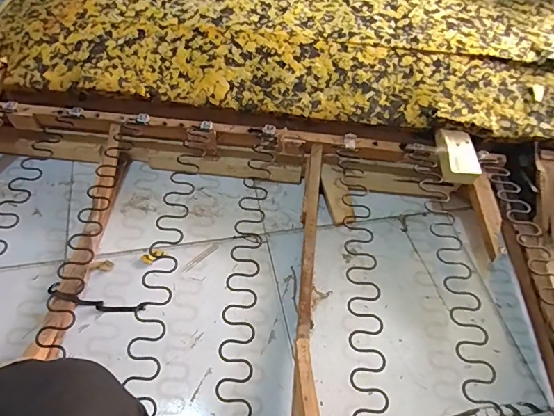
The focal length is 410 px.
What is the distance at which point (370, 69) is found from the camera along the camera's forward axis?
87.8 cm

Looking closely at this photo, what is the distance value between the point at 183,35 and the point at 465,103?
1.996 ft

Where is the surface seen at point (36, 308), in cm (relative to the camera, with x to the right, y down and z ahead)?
(-43.5, 18.2, 70.2)

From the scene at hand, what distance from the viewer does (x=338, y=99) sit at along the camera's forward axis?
2.785ft

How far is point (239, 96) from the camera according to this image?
2.744 feet

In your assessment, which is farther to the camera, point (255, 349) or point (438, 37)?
point (438, 37)

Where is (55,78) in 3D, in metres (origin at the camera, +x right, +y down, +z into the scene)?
(-0.464, -0.271, 0.818)

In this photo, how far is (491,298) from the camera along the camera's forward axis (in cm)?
81.0

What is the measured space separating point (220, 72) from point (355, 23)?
343 mm

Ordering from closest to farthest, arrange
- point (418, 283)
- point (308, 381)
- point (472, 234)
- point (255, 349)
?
point (308, 381), point (255, 349), point (418, 283), point (472, 234)

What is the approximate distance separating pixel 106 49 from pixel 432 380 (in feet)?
2.96

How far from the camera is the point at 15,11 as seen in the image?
0.94m

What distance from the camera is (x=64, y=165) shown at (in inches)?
34.39

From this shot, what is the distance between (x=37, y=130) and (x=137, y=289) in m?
0.42

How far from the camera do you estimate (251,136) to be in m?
0.83

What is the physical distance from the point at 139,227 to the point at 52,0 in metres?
0.61

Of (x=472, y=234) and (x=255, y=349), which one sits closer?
(x=255, y=349)

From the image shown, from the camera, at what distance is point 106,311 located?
706 millimetres

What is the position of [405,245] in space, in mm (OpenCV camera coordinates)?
(261, 76, 853)

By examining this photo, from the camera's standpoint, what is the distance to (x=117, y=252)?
780 millimetres

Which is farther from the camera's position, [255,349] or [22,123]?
[22,123]

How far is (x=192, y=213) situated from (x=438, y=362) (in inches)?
21.01

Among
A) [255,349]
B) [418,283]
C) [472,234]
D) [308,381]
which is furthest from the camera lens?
[472,234]
